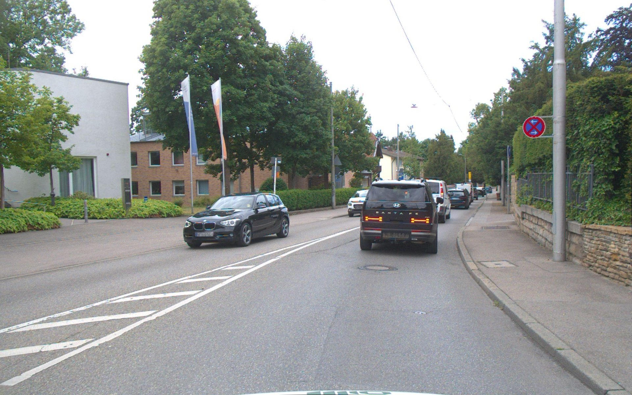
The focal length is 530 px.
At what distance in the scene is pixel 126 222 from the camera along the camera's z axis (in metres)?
23.0

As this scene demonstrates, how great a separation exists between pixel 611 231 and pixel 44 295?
887cm

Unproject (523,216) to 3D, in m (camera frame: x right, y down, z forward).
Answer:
(6.09, 0.63, 15.98)

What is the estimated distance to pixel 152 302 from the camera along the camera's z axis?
23.6 feet

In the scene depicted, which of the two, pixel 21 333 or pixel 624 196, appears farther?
pixel 624 196

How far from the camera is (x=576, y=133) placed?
10428 millimetres

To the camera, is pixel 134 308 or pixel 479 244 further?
pixel 479 244

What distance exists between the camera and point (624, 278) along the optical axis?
26.3ft

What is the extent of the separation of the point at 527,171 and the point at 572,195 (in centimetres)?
510

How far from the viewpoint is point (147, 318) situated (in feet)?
20.7

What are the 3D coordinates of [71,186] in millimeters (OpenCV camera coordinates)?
(-13789, -414, 29371)

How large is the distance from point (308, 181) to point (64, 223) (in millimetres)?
36386

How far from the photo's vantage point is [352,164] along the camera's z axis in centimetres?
5015

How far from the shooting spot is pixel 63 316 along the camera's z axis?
6.38m

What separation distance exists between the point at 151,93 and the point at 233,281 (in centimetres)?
2444

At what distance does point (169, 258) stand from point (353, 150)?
3800 centimetres

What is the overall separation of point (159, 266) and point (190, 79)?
20191mm

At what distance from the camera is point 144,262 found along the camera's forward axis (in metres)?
11.7

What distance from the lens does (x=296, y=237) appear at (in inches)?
662

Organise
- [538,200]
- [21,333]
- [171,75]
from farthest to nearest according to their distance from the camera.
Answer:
[171,75]
[538,200]
[21,333]

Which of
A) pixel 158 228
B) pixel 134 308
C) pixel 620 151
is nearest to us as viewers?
pixel 134 308

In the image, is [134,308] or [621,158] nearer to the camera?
[134,308]

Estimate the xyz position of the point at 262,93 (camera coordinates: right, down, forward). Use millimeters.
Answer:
(-3641, -5979, 33218)
